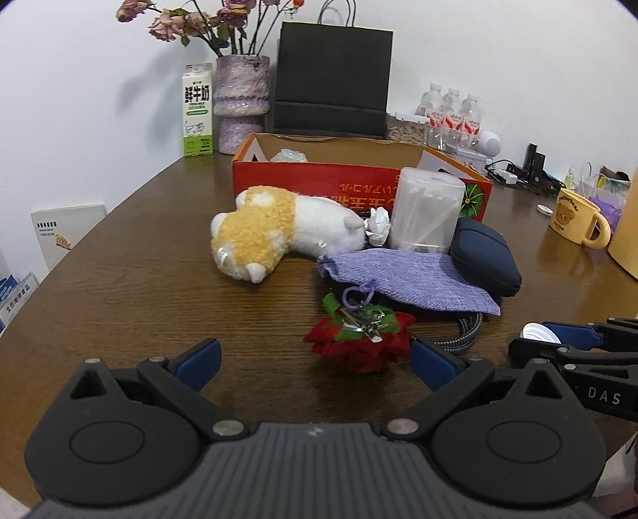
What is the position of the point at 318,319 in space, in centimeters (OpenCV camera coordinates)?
(0.2, 3.7, 21.2)

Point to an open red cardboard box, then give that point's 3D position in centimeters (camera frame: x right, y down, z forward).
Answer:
(359, 179), at (4.8, -9.7, 31.8)

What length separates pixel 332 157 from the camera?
52.1cm

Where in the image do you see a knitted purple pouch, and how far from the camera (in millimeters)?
(402,275), 216 millimeters

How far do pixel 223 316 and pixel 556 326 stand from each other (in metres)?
0.26

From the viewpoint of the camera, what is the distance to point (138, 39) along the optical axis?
0.53m

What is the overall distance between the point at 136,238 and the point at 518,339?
37.8 cm

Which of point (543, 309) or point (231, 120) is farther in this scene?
point (231, 120)

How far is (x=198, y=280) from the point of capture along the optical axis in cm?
24.1

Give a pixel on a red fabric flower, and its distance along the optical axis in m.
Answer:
(362, 343), 0.153 m

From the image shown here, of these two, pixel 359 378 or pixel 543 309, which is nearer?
pixel 359 378

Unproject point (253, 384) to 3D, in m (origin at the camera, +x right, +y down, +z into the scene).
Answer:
(-0.037, 0.068, 0.162)

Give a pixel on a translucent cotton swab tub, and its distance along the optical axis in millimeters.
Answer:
[426, 211], 267 millimeters

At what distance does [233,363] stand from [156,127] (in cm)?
78.7

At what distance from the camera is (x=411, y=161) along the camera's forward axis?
1.757 feet

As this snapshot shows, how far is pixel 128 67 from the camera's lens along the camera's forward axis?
22.46 inches

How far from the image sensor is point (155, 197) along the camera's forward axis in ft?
1.32

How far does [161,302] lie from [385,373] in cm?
17.5

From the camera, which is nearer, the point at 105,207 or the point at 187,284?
the point at 187,284

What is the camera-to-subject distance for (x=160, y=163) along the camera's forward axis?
0.74m

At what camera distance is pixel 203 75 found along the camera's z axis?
55.0 centimetres
